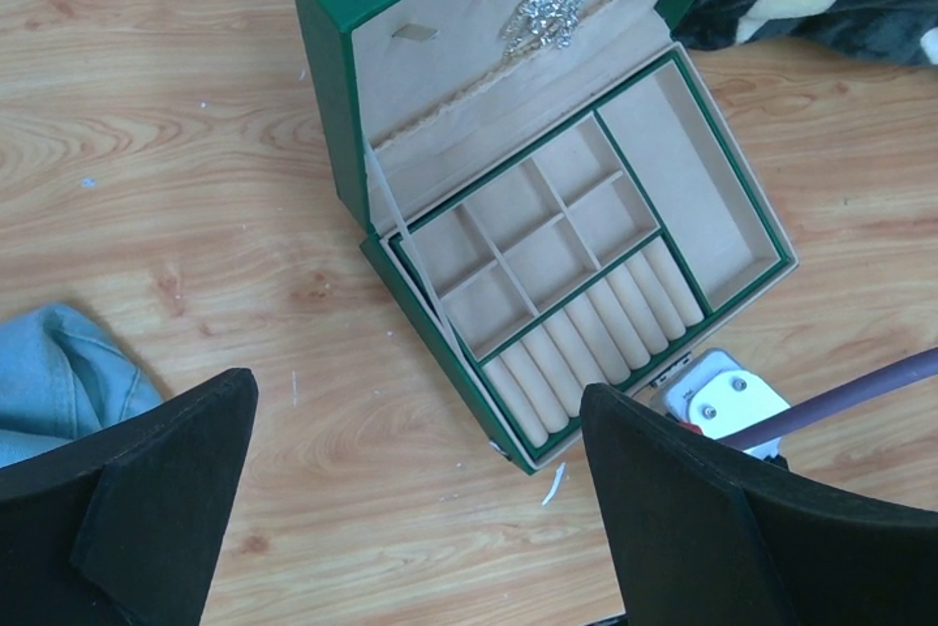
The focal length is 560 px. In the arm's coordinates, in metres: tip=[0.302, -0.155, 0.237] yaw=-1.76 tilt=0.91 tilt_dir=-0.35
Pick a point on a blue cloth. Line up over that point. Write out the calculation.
Blue cloth: pixel (34, 384)
Spot straight below the gripper: (353, 352)
Error right in the picture ≈ -0.172 m
Error up in the picture ≈ -0.016 m
Picture right, in the arm's axes = (cos(yaw), sin(yaw)) = (cos(-1.76), sin(-1.76)) = (-0.188, -0.982)
Picture up, in the arm's axes = (-sin(yaw), cos(yaw)) = (0.982, -0.188)
Move = error right × picture right + error up × picture up = -0.172 × (-0.188, -0.982) + (-0.016) × (0.982, -0.188) = (0.017, 0.172) m
New position = tip + move = (0.302, -0.155) + (0.017, 0.172) = (0.319, 0.017) m
Length of the move = √(0.017² + 0.172²) = 0.173 m
Lined up before the move (within 0.02 m)? 0.173 ≥ 0.02, so no
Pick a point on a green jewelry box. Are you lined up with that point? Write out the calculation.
Green jewelry box: pixel (549, 189)
Spot straight below the gripper: (353, 352)
Error right in the picture ≈ 0.111 m
Error up in the picture ≈ 0.101 m
Picture right, in the arm's axes = (cos(yaw), sin(yaw)) = (cos(-1.76), sin(-1.76)) = (-0.188, -0.982)
Picture up, in the arm's axes = (-sin(yaw), cos(yaw)) = (0.982, -0.188)
Move = error right × picture right + error up × picture up = 0.111 × (-0.188, -0.982) + 0.101 × (0.982, -0.188) = (0.078, -0.128) m
New position = tip + move = (0.302, -0.155) + (0.078, -0.128) = (0.380, -0.283) m
Length of the move = √(0.078² + (-0.128)²) = 0.150 m
Lined up (within 0.02 m)? 0.150 ≥ 0.02, so no
